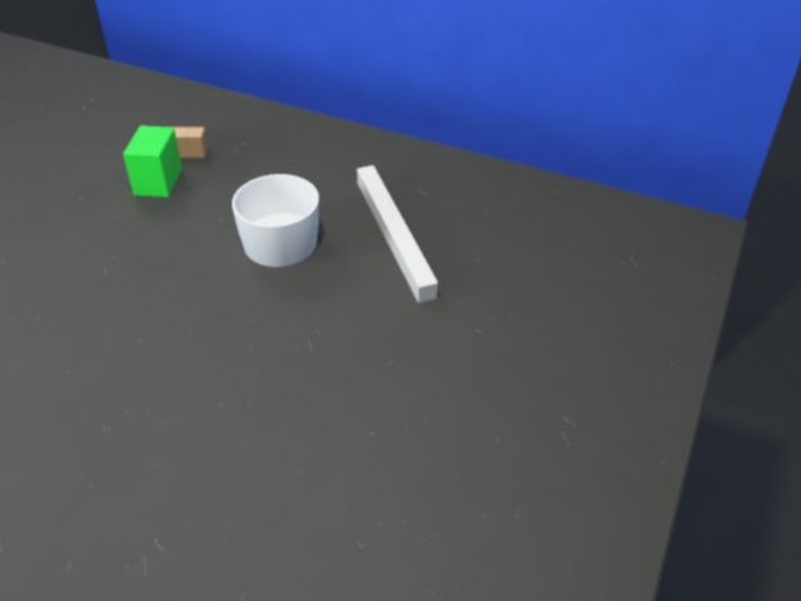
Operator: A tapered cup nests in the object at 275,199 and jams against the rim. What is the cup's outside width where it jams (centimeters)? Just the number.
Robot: 7.8
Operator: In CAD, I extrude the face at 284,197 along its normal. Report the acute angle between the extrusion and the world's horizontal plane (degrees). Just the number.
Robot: 5
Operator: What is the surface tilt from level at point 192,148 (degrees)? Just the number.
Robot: 90
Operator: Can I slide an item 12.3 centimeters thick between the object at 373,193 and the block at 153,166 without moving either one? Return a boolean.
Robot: true
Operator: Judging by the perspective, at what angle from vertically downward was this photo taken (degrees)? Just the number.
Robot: 46
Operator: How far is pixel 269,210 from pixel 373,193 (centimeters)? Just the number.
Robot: 10.7
